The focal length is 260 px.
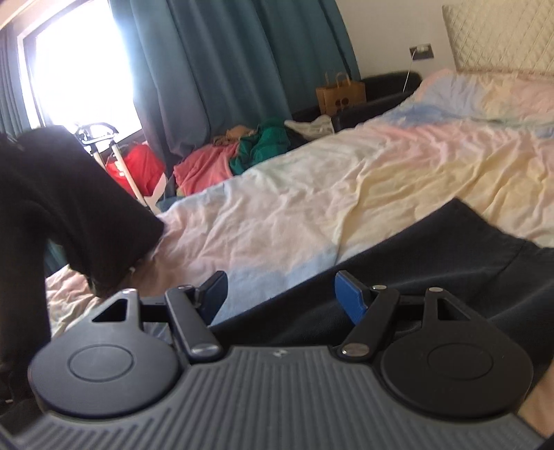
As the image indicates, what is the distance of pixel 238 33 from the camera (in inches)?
54.72

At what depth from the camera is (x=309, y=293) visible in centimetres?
24.7

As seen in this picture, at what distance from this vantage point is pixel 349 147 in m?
0.620

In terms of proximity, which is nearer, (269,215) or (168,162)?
(269,215)

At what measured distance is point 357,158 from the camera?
0.562 metres

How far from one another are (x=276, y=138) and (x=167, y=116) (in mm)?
732

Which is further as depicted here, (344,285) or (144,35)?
(144,35)

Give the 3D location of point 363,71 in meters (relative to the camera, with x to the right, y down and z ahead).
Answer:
(0.628, -1.131, 1.730)

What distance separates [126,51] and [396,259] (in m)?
1.807

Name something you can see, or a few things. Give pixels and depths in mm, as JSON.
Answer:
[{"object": "pastel bedsheet", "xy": [312, 194], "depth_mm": 489}]

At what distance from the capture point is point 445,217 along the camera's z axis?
0.279 m

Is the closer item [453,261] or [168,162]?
[453,261]

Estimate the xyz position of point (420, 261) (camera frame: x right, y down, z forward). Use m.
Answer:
(0.146, 0.048, 0.243)

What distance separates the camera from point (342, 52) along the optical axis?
1.676 m

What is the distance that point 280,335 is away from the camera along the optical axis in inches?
8.55

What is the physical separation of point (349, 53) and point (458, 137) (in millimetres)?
1603

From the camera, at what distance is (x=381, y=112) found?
1089 mm

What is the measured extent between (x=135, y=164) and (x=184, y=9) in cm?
108.9
